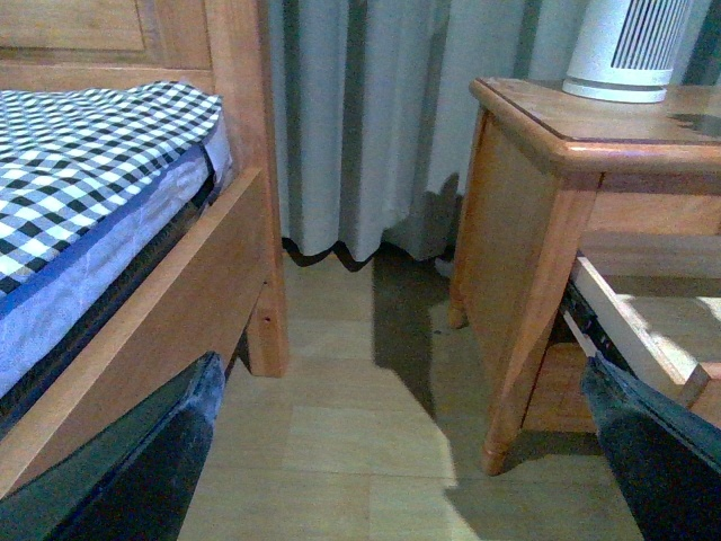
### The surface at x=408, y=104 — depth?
About 92.8 centimetres

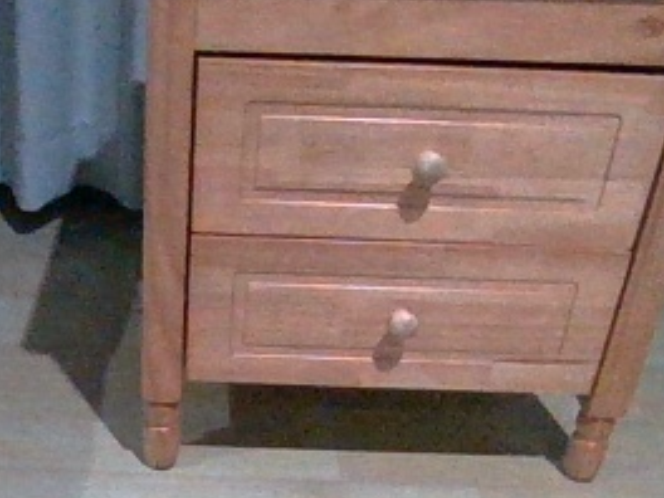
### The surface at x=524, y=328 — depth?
About 90.1 centimetres

